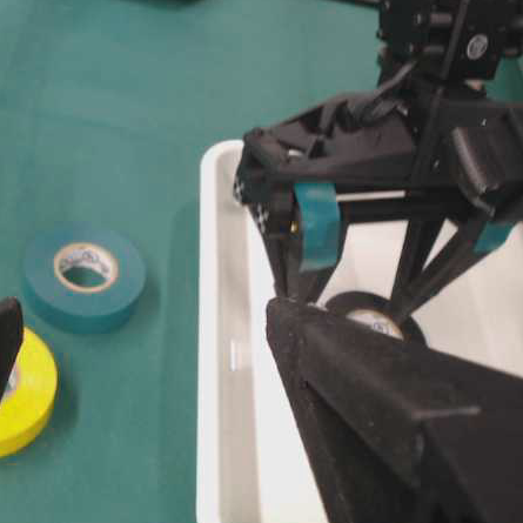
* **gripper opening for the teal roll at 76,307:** 0.068 m
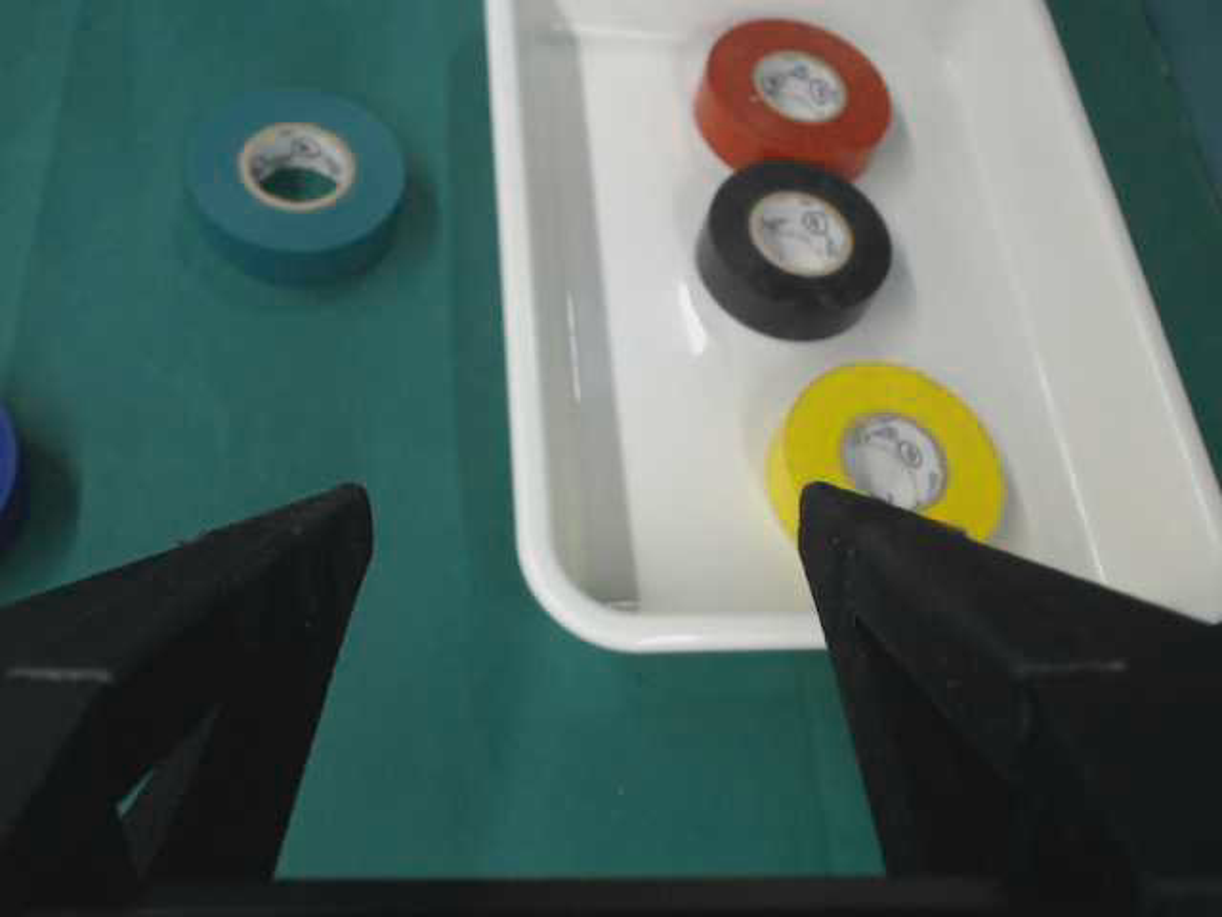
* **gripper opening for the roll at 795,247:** 0.062 m
